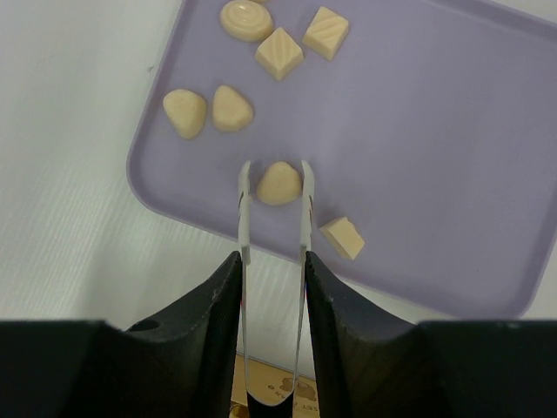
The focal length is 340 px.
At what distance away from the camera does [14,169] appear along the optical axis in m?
0.257

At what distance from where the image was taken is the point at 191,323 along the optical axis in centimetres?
7.5

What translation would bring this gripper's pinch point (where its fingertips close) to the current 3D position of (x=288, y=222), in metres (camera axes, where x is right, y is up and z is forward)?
(0.010, 0.011, 0.104)

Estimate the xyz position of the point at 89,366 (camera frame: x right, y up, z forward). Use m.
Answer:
(-0.018, -0.015, 0.033)

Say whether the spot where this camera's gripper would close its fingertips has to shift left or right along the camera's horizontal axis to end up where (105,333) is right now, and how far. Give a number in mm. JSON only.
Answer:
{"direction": "left", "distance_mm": 16}

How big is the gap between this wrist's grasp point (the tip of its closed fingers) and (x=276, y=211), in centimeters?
10.6

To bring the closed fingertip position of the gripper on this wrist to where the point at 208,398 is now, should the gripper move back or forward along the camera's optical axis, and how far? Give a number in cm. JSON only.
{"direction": "back", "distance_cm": 7.7}

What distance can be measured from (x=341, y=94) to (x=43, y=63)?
0.744 ft

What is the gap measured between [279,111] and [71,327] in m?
0.235

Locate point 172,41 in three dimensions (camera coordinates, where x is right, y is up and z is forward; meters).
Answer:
(-0.077, 0.124, 0.248)

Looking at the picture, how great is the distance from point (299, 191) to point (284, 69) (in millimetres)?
87

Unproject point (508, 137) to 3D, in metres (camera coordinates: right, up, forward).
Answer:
(0.172, 0.054, 0.250)

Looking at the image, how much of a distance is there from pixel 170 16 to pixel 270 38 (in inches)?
3.21

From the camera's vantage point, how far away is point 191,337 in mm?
61

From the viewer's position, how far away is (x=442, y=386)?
3.4 centimetres

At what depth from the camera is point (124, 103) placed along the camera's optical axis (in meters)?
0.255

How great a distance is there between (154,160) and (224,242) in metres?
0.081

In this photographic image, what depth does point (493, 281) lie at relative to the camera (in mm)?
251

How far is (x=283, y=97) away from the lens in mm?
252

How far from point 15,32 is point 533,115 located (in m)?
0.393

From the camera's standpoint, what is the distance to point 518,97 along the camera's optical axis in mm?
250

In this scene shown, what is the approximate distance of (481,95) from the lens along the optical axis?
0.822 feet
